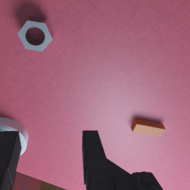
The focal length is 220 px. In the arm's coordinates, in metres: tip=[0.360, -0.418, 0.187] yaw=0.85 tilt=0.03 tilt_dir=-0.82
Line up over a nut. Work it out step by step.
Nut: pixel (32, 41)
Where the gripper would land: (64, 14)
Gap right in the image ~ -0.043 m
Gap up in the image ~ -0.033 m
Image right, in the arm's axes = (cos(yaw), sin(yaw)) = (cos(0.85), sin(0.85)) = (0.660, 0.751)
Image up, in the arm's axes = (-sin(yaw), cos(yaw)) = (-0.751, 0.660)
Move = gap right * image right + gap up * image up = -0.043 * (0.660, 0.751) + (-0.033) * (-0.751, 0.660) = (-0.004, -0.054) m
New position = tip + move = (0.360, -0.418) + (-0.004, -0.054) = (0.356, -0.472) m
Length of the move = sqrt((-0.004)**2 + (-0.054)**2) = 0.054 m
Lined up already (within 0.02 m)? 0.054 >= 0.02, so no
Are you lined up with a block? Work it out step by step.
Block: pixel (147, 127)
Where the gripper would land: (64, 14)
Gap right in the image ~ 0.137 m
Gap up in the image ~ -0.192 m
Image right, in the arm's axes = (cos(yaw), sin(yaw)) = (cos(0.85), sin(0.85)) = (0.660, 0.751)
Image up, in the arm's axes = (-sin(yaw), cos(yaw)) = (-0.751, 0.660)
Move = gap right * image right + gap up * image up = 0.137 * (0.660, 0.751) + (-0.192) * (-0.751, 0.660) = (0.235, -0.024) m
New position = tip + move = (0.360, -0.418) + (0.235, -0.024) = (0.595, -0.442) m
Length of the move = sqrt(0.235**2 + (-0.024)**2) = 0.236 m
Lined up (within 0.02 m)? 0.236 >= 0.02, so no
